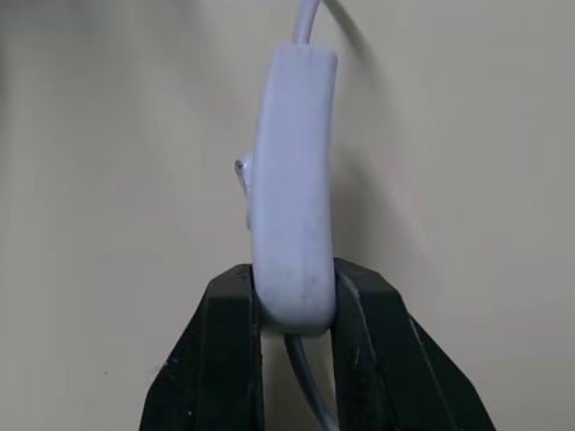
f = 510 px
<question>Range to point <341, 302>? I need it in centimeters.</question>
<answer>8.3cm.</answer>
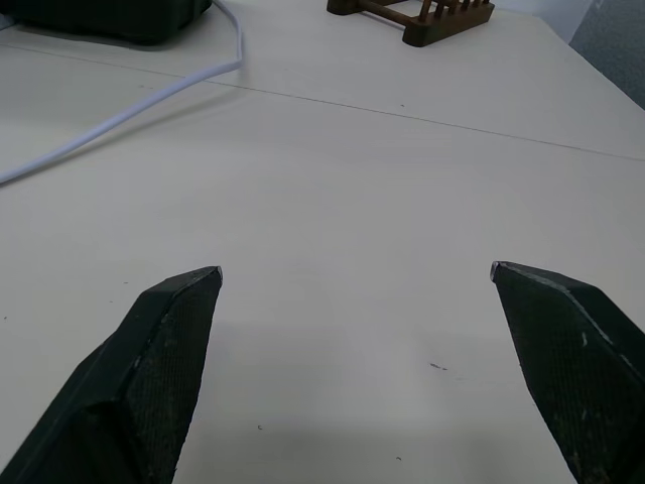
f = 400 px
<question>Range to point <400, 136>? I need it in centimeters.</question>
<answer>26.2cm.</answer>
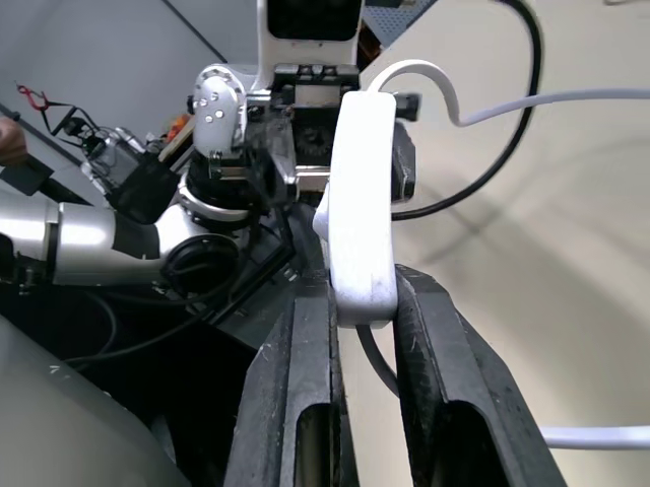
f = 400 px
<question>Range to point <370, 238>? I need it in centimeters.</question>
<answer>8.6cm.</answer>
